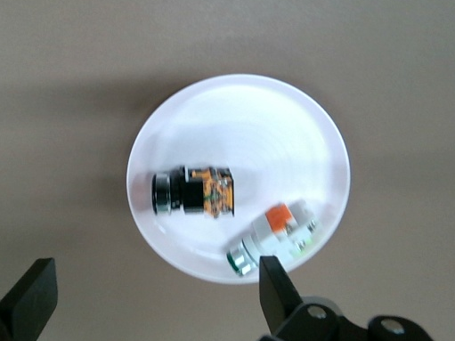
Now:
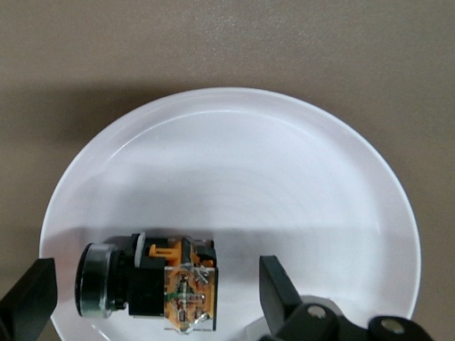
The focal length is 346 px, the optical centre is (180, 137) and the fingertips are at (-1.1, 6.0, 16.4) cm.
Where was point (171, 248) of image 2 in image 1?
[204, 172]
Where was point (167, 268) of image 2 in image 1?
[204, 181]
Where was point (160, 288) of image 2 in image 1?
[201, 193]
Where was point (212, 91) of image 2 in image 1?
[224, 77]
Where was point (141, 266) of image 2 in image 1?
[189, 181]
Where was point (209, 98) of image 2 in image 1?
[222, 81]
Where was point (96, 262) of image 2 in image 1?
[162, 183]
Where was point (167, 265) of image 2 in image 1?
[204, 180]
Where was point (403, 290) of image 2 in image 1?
[342, 185]
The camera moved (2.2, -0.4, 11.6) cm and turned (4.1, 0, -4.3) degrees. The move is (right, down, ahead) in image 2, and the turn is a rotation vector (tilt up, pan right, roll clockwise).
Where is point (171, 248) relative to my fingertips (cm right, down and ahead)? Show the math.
Match in image 1: (204, 172)
Lens distortion: small
With the camera's turn undone = (204, 172) rotated by (-4.1, 0, 4.3) degrees = (201, 199)
Disparity in y = 199 - 248 = -49 px
Pixels from centre = 199 - 137 = 62 px
Depth = (focal length * move down - pixels from centre * move ahead) / disparity = (346 * (-0.4) - 62 * 11.6) / (-49) = (-138.4 - 719.2) / (-49) = -857.6 / (-49) = 17.5 cm
Right of the camera = (x - centre x) * depth / focal length = (171 - 180) * 17.5 / 346 = -0.5 cm
Down from the camera = (y - centre y) * depth / focal length = (248 - 137) * 17.5 / 346 = 5.6 cm
From the fingertips = (right, down, depth) - fingertips = (-0.5, 5.6, 17.5) - (-1.1, 6.0, 16.4) = (0.6, -0.4, 1.1) cm
Between the fingers? maybe
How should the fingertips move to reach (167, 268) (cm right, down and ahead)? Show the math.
Match in image 1: (204, 181)
Lens distortion: small
With the camera's turn undone = (204, 181) rotated by (-4.1, 0, 4.3) degrees = (200, 208)
Disparity in y = 208 - 268 = -60 px
Pixels from centre = 208 - 137 = 71 px
Depth = (focal length * move down - pixels from centre * move ahead) / disparity = (346 * (-0.4) - 71 * 11.6) / (-60) = (-138.4 - 823.6) / (-60) = -962 / (-60) = 16.0 cm
Right of the camera = (x - centre x) * depth / focal length = (167 - 180) * 16.0 / 346 = -0.6 cm
Down from the camera = (y - centre y) * depth / focal length = (268 - 137) * 16.0 / 346 = 6.1 cm
From the fingertips = (right, down, depth) - fingertips = (-0.6, 6.1, 16.0) - (-1.1, 6.0, 16.4) = (0.5, 0.1, -0.4) cm
Between the fingers? yes
